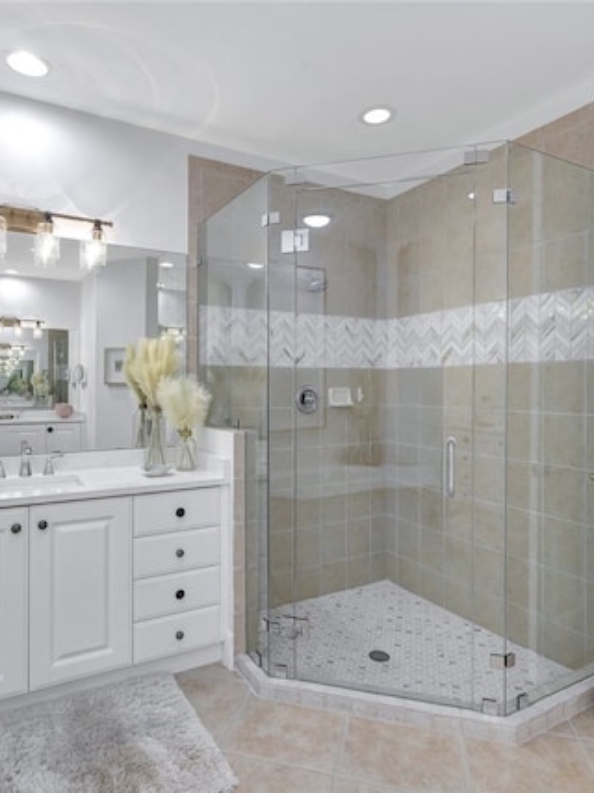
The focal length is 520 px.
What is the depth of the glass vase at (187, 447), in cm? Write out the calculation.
Opposite edges: (185, 427), (185, 471)
True size ≈ 21.4 cm
Apparent size = 471 - 427 = 44 px
Depth = focal length × true size / apparent size = 520 × 21.4 / 44 = 252.9 cm
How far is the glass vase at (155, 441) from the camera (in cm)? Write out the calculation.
Opposite edges: (155, 407), (155, 476)
True size ≈ 33.1 cm
Apparent size = 476 - 407 = 69 px
Depth = focal length × true size / apparent size = 520 × 33.1 / 69 = 249.4 cm
